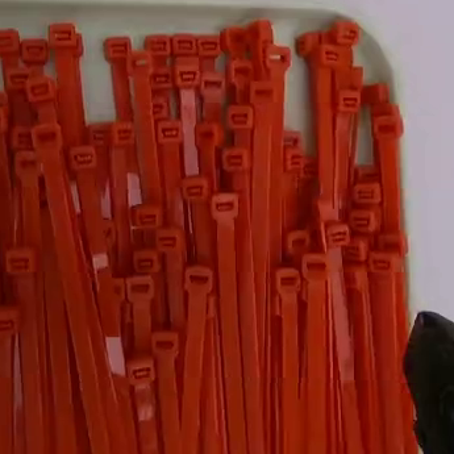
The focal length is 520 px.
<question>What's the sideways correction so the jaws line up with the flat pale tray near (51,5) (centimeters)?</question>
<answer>left: 3.7</answer>
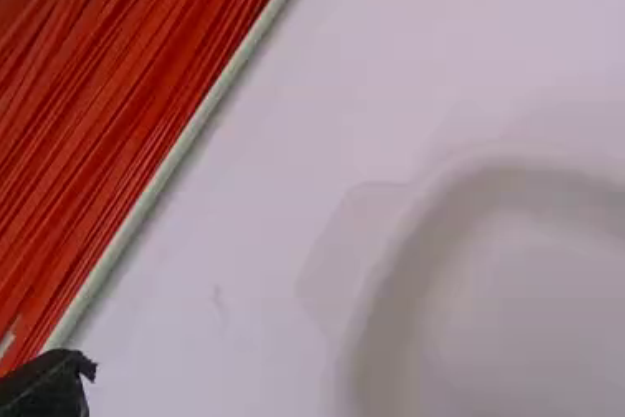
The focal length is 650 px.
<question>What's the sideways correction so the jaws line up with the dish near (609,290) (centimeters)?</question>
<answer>right: 8.5</answer>
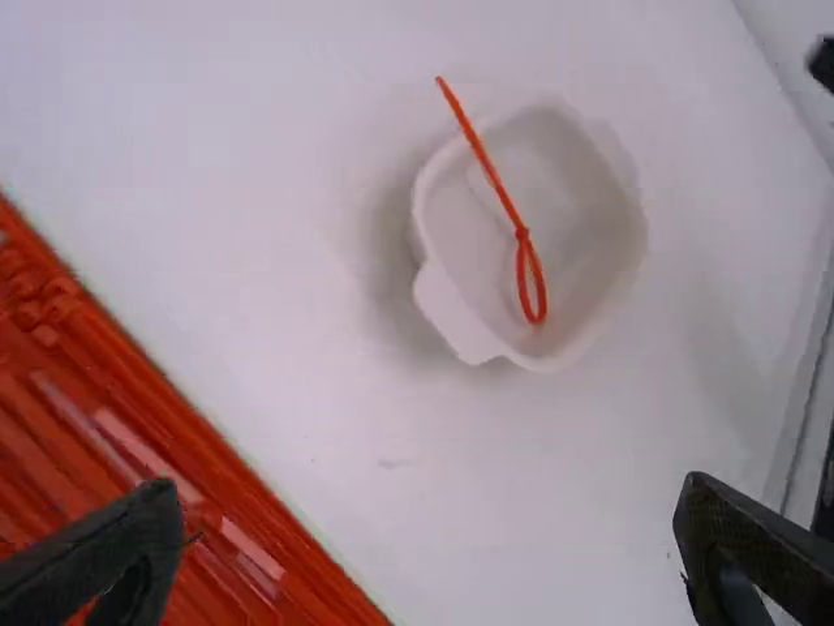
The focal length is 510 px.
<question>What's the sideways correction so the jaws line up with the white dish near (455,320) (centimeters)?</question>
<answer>right: 1.3</answer>
